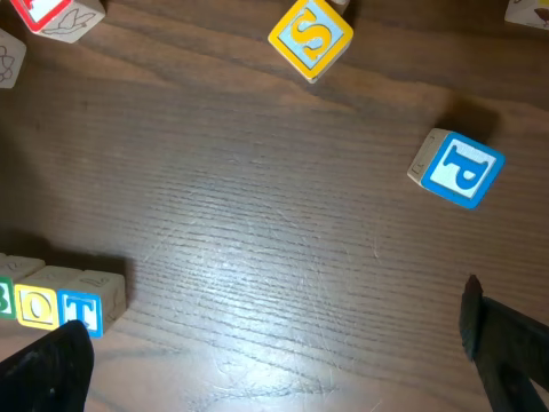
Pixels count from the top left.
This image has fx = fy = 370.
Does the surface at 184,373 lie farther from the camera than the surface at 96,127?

yes

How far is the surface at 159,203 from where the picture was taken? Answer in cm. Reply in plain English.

23.4 centimetres.

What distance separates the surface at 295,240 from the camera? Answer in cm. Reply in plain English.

22.9 centimetres.

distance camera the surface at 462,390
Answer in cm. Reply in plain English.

I'd say 24.1 centimetres.

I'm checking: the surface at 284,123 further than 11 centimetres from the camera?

yes

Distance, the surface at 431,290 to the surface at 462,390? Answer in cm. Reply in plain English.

Roughly 7.5 centimetres.

